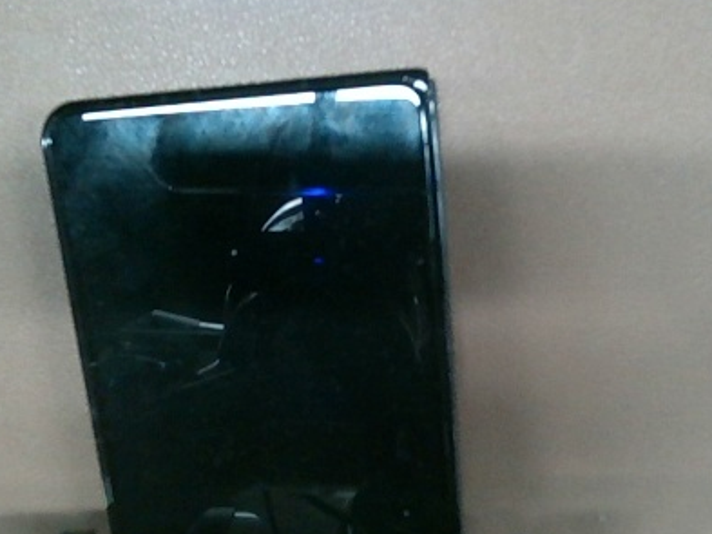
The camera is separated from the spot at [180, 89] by 132 millimetres.
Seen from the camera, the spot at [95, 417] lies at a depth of 133 millimetres.
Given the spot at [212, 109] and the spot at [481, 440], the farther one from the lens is the spot at [481, 440].
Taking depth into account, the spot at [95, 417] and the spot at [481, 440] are 78 millimetres apart.
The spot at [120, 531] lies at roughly 137 millimetres from the camera.
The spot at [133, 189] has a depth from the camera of 126 millimetres.
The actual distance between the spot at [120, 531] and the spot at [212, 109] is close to 84 millimetres.
